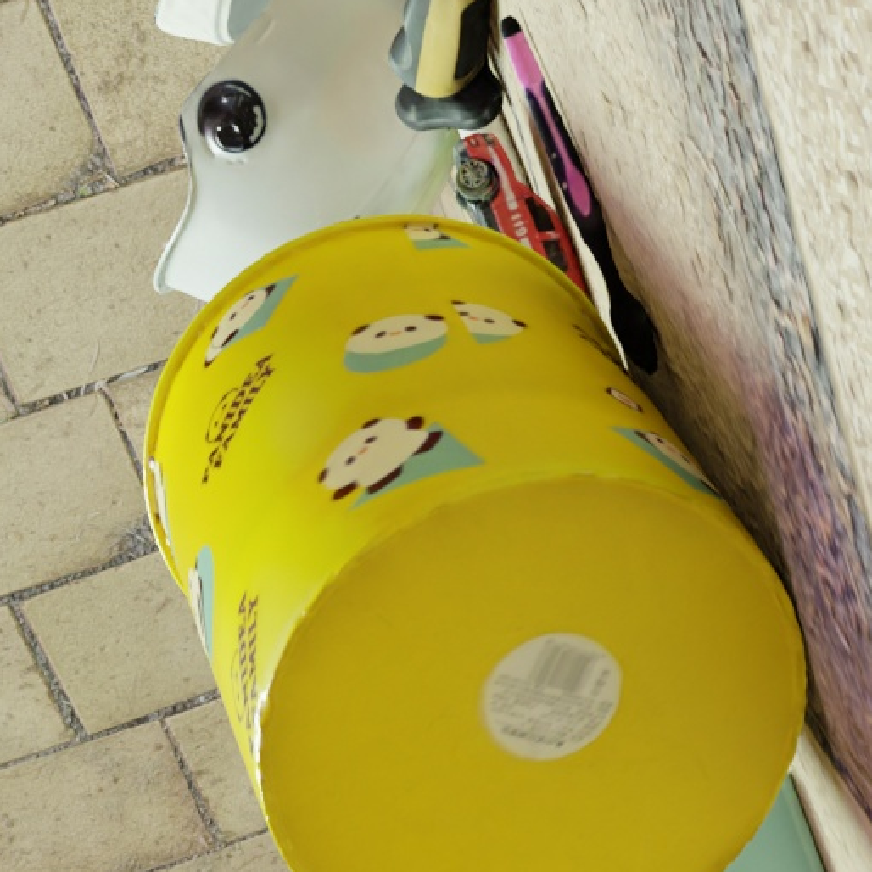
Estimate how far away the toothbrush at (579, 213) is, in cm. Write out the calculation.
Edge pixels: (500, 21), (654, 374)
True size across the view: about 15.6 cm
Apparent size = sqrt((654 - 500)^2 + (374 - 21)^2) = 385 px
Focal length: about 1560 px
Distance from the camera = focal length * true size / apparent size = 1560 * 15.6 / 385 = 63.2 cm
